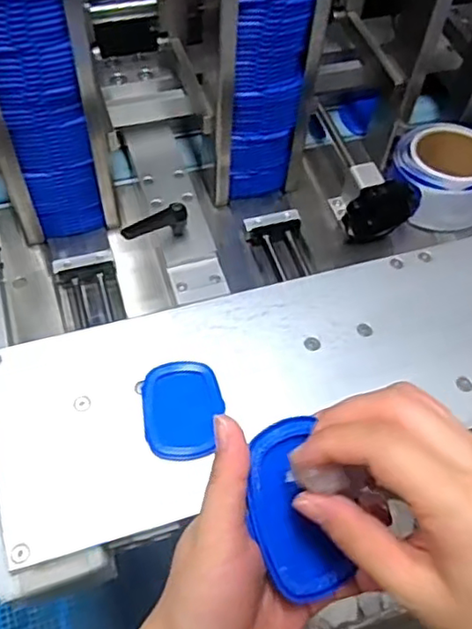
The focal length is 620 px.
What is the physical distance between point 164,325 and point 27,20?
10.04 inches

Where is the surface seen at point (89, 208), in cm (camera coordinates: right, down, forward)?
(-14.7, -10.7, 62.3)

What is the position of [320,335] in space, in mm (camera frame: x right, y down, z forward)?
(74, 19, 539)

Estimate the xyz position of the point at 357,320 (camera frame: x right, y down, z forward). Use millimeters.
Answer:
(108, 6, 546)

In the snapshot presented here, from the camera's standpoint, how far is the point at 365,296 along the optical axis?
55.9cm

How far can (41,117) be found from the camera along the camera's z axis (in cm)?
51.6

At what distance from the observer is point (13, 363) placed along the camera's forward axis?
1.677ft

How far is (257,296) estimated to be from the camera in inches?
21.85

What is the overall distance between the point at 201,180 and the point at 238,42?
0.191 metres

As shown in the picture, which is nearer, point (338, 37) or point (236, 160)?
point (236, 160)

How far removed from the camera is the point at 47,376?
0.508 metres

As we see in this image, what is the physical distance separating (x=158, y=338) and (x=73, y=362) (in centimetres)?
7.4

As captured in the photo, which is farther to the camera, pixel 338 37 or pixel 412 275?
pixel 338 37

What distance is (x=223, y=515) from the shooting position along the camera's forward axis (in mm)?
271

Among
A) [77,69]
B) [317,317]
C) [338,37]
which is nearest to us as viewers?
[77,69]

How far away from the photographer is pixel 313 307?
551 millimetres

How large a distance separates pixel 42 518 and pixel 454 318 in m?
0.386

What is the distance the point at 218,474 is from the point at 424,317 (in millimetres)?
338

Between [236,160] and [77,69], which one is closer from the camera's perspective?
[77,69]

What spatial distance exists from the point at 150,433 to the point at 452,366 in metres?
0.261

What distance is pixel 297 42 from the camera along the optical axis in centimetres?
53.3

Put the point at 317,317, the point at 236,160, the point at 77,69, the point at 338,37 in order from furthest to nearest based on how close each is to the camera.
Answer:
1. the point at 338,37
2. the point at 236,160
3. the point at 317,317
4. the point at 77,69

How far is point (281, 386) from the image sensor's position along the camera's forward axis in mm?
519
